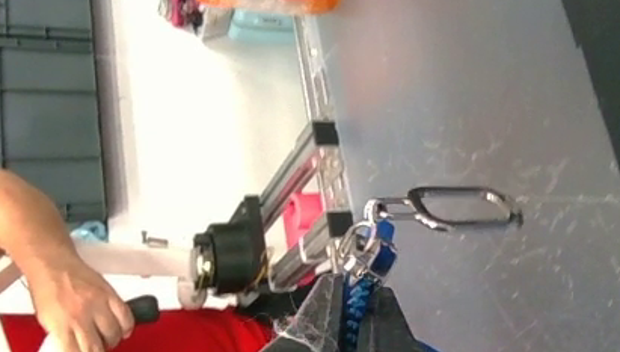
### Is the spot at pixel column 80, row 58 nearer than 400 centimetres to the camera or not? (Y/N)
Y

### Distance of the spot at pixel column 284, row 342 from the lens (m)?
Around 0.105 metres

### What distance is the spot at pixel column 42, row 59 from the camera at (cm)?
Around 222.8 centimetres

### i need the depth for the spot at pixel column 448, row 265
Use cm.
Around 52.6 centimetres

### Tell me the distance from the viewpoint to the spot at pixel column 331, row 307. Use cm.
Around 12.1 centimetres

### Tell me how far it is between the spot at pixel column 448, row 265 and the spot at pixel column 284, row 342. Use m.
Around 0.440 metres

